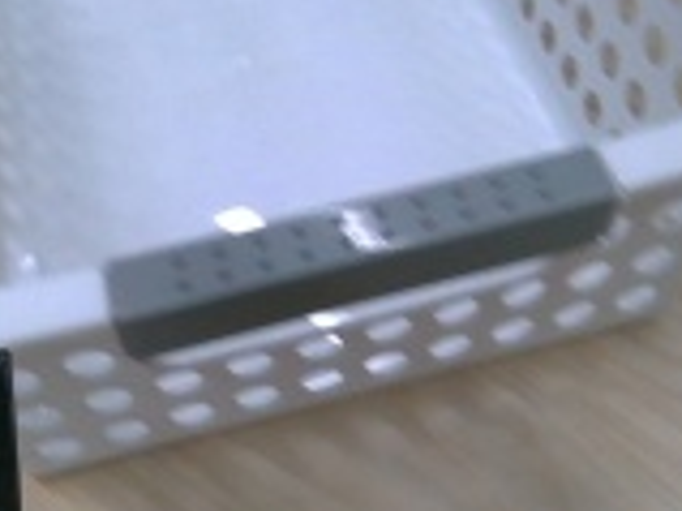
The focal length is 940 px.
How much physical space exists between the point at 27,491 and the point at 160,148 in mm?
103

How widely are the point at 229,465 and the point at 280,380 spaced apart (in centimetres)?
2.5

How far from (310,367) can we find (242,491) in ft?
0.106

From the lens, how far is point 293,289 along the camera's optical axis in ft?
0.463

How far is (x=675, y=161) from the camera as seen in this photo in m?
0.155

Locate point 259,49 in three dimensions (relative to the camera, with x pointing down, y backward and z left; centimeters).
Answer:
(-6.0, -28.0, 2.5)

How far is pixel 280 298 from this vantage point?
14.2cm

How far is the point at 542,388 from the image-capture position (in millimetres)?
212

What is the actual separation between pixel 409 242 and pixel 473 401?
0.078 metres

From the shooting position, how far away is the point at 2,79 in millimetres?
278

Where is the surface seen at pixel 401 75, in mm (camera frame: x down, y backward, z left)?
(-50, -271, -16)

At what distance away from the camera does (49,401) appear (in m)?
0.169

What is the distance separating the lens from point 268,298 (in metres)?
0.141

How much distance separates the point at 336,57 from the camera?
0.906ft

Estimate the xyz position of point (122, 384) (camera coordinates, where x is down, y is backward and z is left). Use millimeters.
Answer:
(24, -173, 41)

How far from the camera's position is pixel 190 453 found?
7.97 inches

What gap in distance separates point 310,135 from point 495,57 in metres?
0.059

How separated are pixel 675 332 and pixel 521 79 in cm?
8.6
